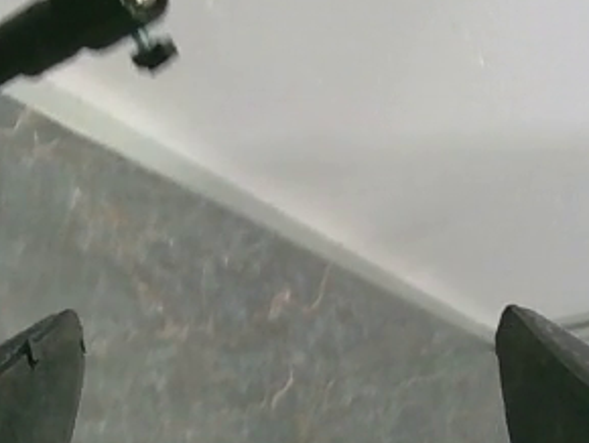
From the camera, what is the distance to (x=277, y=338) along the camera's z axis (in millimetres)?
569

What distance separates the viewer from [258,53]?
45.4 centimetres

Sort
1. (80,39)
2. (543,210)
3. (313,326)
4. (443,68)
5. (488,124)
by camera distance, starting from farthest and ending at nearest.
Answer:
(543,210) → (313,326) → (488,124) → (443,68) → (80,39)

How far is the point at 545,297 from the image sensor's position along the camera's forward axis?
35.39 inches

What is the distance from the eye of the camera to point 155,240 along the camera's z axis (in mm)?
485

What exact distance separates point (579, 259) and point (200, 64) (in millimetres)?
488

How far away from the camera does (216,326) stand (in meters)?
0.51

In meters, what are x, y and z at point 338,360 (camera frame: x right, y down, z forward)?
(0.035, 0.110, 0.631)

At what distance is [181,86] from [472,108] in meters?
0.19

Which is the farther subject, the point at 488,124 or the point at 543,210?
the point at 543,210

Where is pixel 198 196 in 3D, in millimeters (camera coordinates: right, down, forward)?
(-64, -17, 534)

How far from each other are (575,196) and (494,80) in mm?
206

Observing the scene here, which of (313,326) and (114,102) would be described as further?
(313,326)

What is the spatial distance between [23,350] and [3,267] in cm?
28.4

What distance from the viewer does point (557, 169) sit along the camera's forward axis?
609 mm

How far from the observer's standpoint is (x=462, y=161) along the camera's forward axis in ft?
1.93

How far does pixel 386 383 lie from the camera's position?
69.4 cm

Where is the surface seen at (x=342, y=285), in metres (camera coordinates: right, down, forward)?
(0.040, 0.054, 0.672)

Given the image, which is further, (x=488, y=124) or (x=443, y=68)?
(x=488, y=124)

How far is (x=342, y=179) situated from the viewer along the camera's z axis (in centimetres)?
60.0

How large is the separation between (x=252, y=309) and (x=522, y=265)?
0.35m

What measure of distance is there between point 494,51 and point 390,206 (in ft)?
0.67

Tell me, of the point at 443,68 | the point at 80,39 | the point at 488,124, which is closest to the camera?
the point at 80,39
